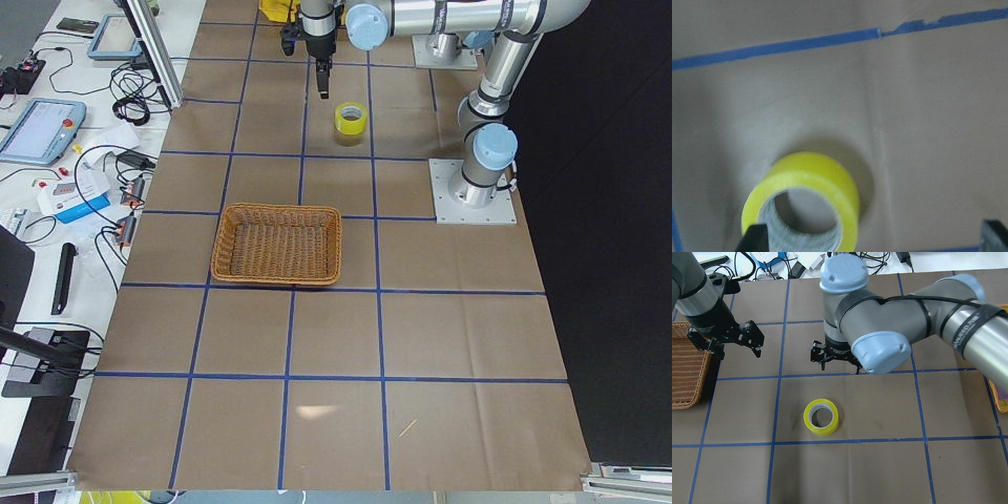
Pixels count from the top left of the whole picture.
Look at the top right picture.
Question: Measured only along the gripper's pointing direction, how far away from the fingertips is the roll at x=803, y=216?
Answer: Still 8.2 in.

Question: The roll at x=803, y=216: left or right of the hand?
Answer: Left, judging by the image.

